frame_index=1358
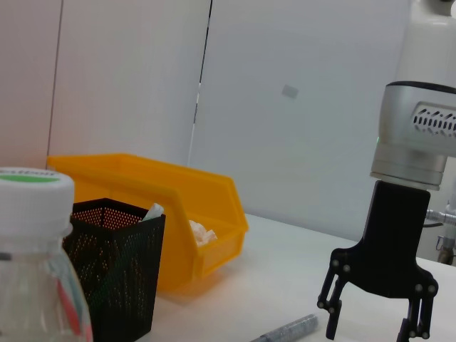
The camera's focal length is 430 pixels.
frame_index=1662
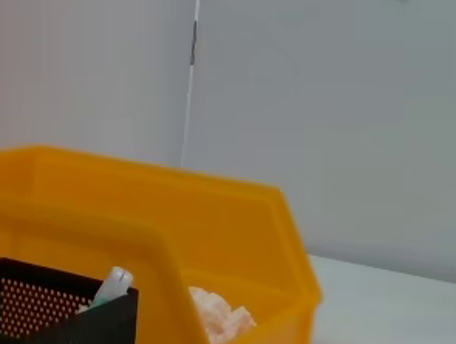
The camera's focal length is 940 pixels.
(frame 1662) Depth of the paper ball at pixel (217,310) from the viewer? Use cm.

53.5

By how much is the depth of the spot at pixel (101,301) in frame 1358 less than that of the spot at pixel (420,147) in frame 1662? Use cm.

53.2

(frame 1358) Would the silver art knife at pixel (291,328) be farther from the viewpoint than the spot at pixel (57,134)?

No

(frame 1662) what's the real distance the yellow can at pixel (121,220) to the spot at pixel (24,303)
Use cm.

6.4

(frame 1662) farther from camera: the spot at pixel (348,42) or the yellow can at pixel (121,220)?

spot at pixel (348,42)

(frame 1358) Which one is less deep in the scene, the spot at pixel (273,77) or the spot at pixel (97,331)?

spot at pixel (97,331)

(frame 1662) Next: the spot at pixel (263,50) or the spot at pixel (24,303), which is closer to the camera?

spot at pixel (24,303)

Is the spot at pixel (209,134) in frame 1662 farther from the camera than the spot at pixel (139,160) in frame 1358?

Yes

